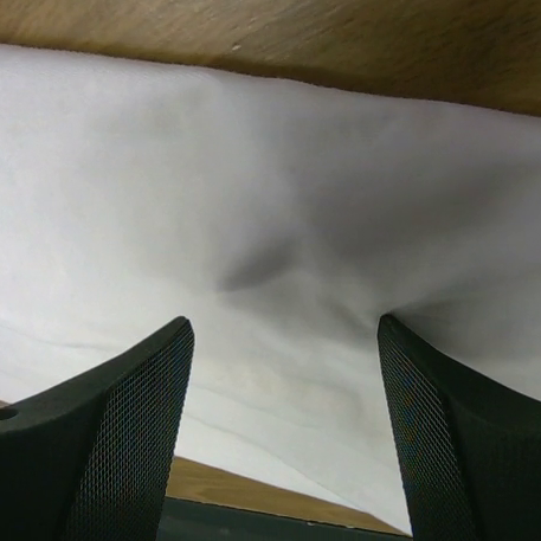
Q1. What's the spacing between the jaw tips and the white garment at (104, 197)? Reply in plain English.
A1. Straight-line range from the fingertips to the white garment: 2.8 inches.

